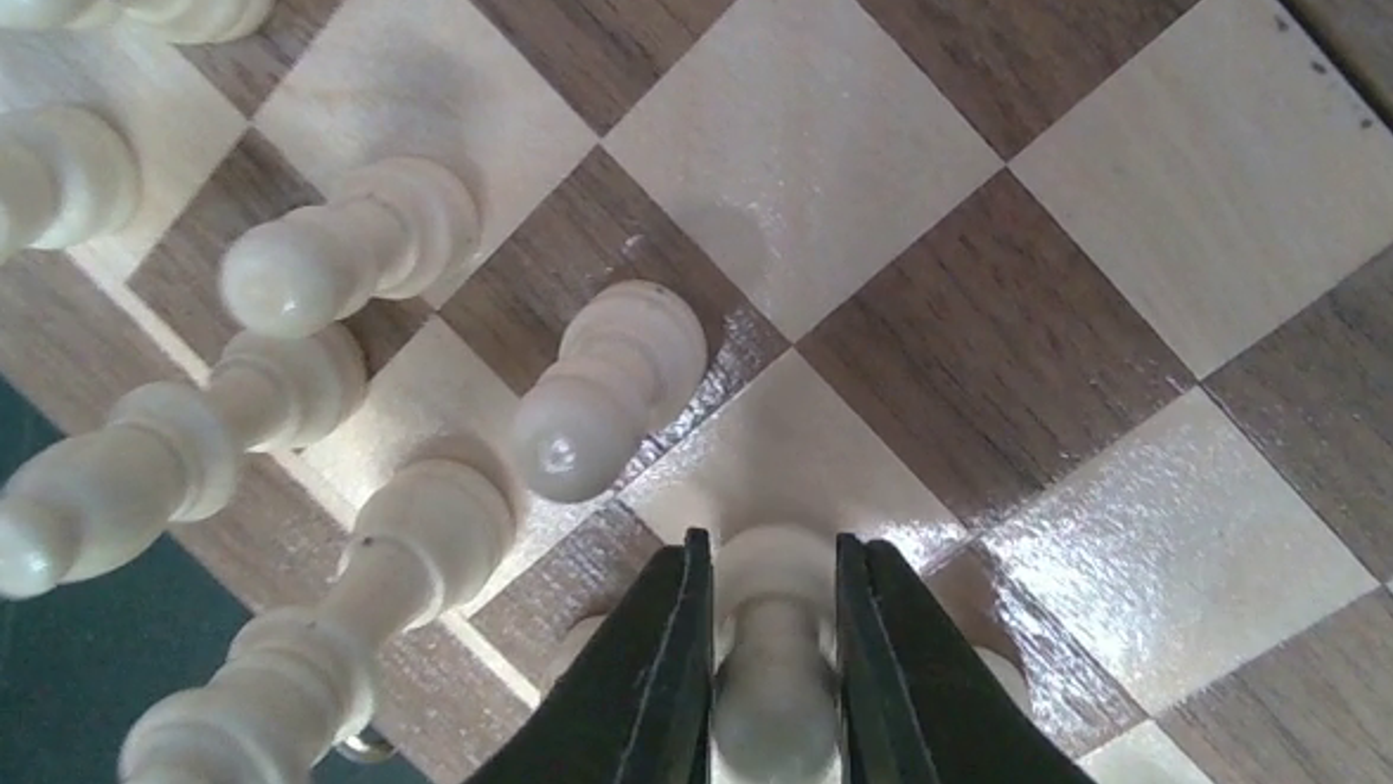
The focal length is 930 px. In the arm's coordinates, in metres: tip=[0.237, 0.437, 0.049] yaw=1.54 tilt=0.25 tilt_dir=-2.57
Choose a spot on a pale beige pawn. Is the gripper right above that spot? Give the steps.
Pale beige pawn: pixel (775, 676)
Spot straight below the gripper: (775, 588)
Error right in the image ~ 0.002 m
Error up in the image ~ -0.002 m
Image right, in the arm's axes = (cos(yaw), sin(yaw)) = (cos(1.54), sin(1.54)) = (0.031, 1.000)
Image up, in the arm's axes = (-sin(yaw), cos(yaw)) = (-1.000, 0.031)
Move = error right * image right + error up * image up = 0.002 * (0.031, 1.000) + (-0.002) * (-1.000, 0.031) = (0.002, 0.002) m
Target = tip + move = (0.237, 0.437) + (0.002, 0.002) = (0.239, 0.439) m
Length of the move = sqrt(0.002**2 + 0.002**2) = 0.003 m
Lined up (within 0.02 m)? 0.003 < 0.02, so yes
